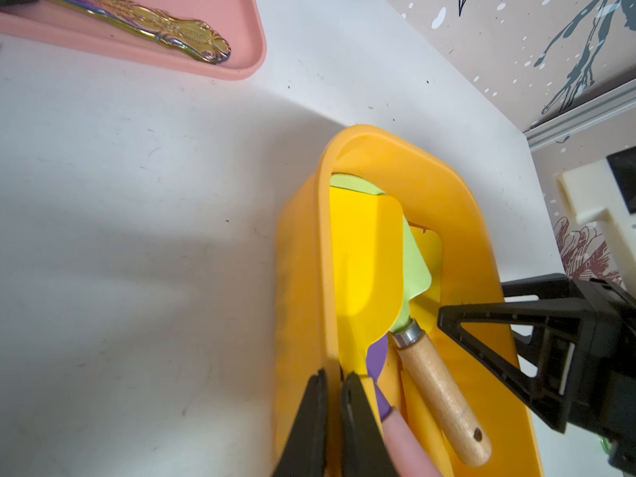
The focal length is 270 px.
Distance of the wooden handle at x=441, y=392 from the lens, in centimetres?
Maybe 16.1 centimetres.
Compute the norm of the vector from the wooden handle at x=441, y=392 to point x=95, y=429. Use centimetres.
Roughly 17.0 centimetres in a straight line.
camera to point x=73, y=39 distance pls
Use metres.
Point x=73, y=39 sits about 0.128 metres away.
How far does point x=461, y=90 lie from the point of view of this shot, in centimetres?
I'd estimate 43.9 centimetres.
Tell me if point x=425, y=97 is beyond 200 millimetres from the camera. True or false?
True.
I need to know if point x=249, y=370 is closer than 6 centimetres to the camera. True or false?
False.
